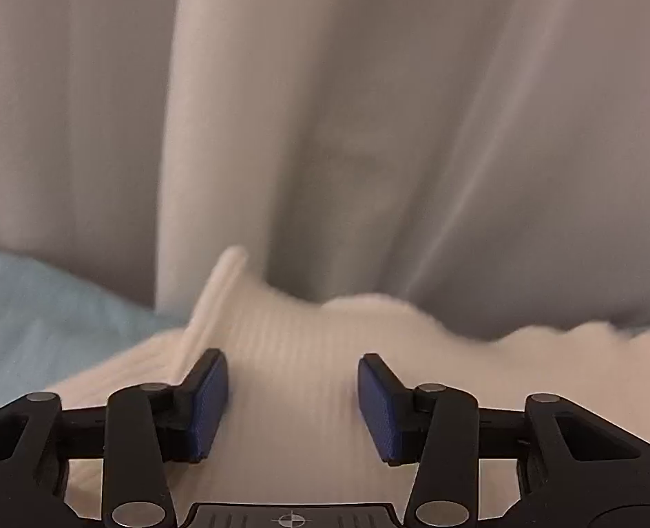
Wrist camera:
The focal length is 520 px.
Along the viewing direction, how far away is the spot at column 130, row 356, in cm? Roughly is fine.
It's about 16 centimetres away.
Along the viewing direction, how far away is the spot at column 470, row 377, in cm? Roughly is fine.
It's about 19 centimetres away.
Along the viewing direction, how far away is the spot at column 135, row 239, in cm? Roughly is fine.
It's about 24 centimetres away.
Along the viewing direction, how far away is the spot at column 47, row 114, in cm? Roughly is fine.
It's about 20 centimetres away.
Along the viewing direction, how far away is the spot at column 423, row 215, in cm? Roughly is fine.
It's about 26 centimetres away.
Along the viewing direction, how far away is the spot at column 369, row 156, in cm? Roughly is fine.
It's about 24 centimetres away.
